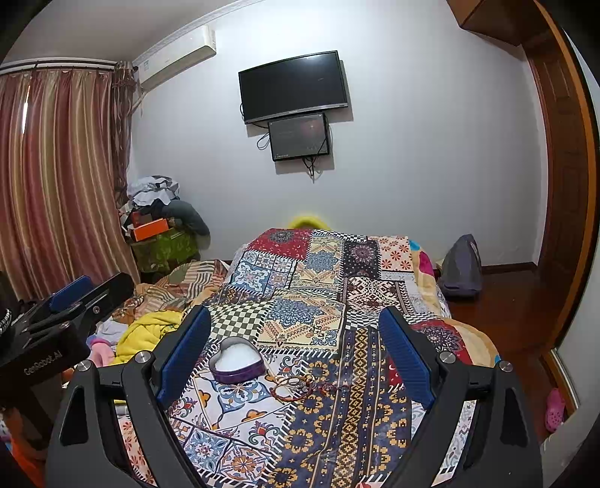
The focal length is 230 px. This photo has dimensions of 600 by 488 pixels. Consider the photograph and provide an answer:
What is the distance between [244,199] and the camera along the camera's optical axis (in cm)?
175.2

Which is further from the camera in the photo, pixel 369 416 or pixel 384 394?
pixel 384 394

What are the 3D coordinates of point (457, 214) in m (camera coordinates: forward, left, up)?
(1.361, -1.200, 0.243)

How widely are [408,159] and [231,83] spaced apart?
4.653 feet

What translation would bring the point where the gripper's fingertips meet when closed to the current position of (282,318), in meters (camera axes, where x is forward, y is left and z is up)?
(0.362, 0.022, -0.116)

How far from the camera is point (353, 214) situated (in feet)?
5.21

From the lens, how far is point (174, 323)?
640 millimetres

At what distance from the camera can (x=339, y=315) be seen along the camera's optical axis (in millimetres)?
511

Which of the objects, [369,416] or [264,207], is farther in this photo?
[264,207]

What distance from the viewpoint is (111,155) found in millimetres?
1552

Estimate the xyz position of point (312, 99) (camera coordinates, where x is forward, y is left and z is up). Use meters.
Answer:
(1.290, -0.130, 0.970)

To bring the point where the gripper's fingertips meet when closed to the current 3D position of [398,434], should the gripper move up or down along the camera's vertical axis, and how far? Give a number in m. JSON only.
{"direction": "down", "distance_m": 0.196}

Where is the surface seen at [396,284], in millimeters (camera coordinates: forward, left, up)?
(733, -357, -126)

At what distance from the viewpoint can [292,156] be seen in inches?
57.96

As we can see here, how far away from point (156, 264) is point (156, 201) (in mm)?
508

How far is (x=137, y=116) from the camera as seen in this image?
169.7 cm

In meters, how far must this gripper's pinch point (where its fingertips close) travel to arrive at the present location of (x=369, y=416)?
0.25

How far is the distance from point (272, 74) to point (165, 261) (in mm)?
1571

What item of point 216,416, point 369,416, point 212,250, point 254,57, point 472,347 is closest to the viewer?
point 369,416

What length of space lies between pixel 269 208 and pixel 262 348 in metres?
1.39

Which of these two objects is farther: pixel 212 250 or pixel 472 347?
pixel 212 250

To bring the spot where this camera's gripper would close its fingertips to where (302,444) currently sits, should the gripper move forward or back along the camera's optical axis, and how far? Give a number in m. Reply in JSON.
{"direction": "forward", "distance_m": 0.110}

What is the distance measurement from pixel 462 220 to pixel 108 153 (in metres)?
3.03

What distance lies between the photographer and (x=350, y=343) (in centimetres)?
40.1

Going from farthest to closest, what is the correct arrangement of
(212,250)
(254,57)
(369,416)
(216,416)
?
(212,250) → (254,57) → (216,416) → (369,416)

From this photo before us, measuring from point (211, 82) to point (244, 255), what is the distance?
1550 mm

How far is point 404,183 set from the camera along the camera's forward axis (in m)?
1.41
